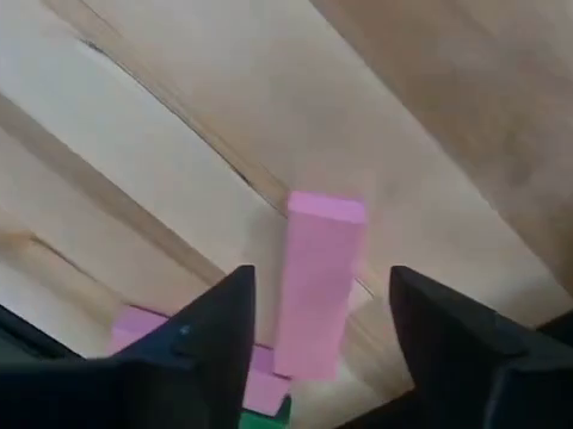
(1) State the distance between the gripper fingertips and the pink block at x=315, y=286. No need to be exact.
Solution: approximately 3 centimetres
